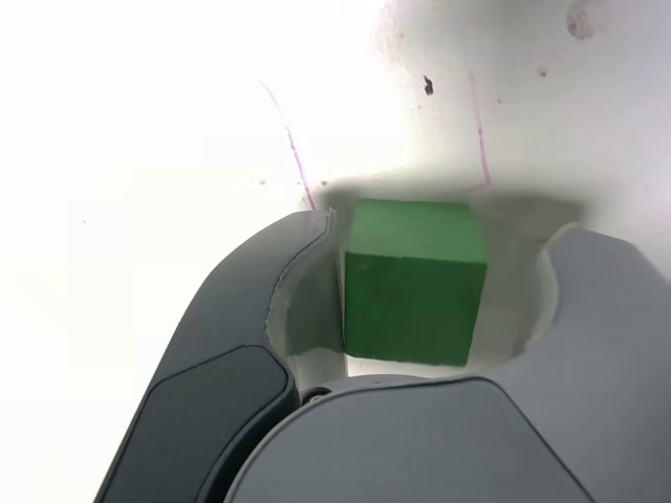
<question>Which lies at a shorter distance from the camera: the spot at column 398, row 125 or the spot at column 85, row 362?</question>
<answer>The spot at column 398, row 125</answer>
<question>The spot at column 380, row 287 is how far from the camera?</question>
<answer>About 11.5 cm</answer>
<question>Depth estimate for the spot at column 115, row 53, please.</question>
<answer>About 13.2 cm</answer>
<question>Ranking the spot at column 565, row 143 and the spot at column 206, row 208 by distance from the camera, which comes out farther?</question>
<answer>The spot at column 206, row 208</answer>
<question>distance camera the spot at column 169, row 176</question>
<answer>About 15.2 cm</answer>
<question>Give the 3D distance separating the spot at column 380, row 287 and the spot at column 115, row 53.</question>
<answer>About 11.4 cm</answer>
